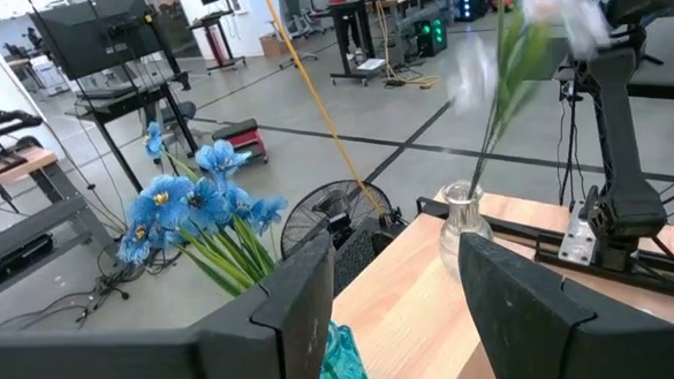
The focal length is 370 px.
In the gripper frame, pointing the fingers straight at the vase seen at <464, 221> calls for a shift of 123 mm right and 156 mm down.
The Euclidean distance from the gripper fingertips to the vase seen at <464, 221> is 386 mm.
